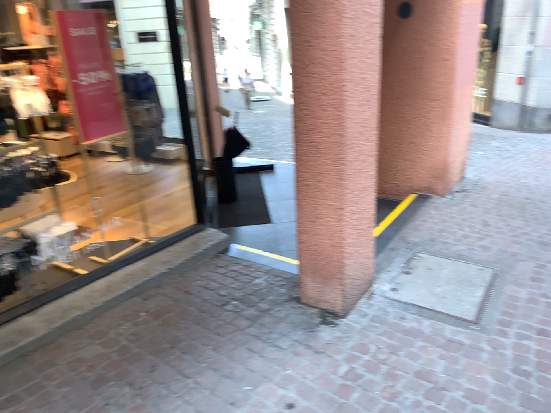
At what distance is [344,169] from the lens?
233 cm

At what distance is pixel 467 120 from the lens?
4.57 m

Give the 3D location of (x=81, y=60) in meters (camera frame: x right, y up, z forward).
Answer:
(-1.18, 0.91, 2.85)

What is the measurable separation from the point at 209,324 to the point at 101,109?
5.16ft

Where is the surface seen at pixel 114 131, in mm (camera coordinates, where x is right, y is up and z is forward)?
(-1069, 515, 3111)

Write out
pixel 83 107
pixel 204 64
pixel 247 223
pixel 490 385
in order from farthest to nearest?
pixel 247 223 > pixel 204 64 > pixel 83 107 > pixel 490 385

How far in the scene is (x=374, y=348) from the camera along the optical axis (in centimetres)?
238

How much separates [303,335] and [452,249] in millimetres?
1647

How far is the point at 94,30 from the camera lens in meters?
2.86

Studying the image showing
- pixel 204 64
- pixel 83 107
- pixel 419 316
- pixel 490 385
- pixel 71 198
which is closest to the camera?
pixel 490 385

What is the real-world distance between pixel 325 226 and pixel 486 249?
1.69 metres

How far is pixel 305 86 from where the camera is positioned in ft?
7.59

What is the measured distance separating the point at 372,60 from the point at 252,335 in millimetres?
1547

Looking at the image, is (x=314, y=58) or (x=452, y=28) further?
(x=452, y=28)

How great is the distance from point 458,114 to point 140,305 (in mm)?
3454

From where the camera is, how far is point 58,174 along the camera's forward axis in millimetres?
2807

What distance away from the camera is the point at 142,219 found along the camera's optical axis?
487 centimetres

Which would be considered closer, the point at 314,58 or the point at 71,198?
the point at 314,58

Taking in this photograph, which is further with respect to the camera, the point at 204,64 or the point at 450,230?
the point at 450,230

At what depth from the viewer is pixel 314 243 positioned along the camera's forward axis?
8.63ft

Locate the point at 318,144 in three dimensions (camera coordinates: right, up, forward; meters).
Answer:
(0.25, 0.33, 2.40)

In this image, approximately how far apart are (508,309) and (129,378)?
2.16 meters

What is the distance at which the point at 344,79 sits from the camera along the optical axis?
216 cm
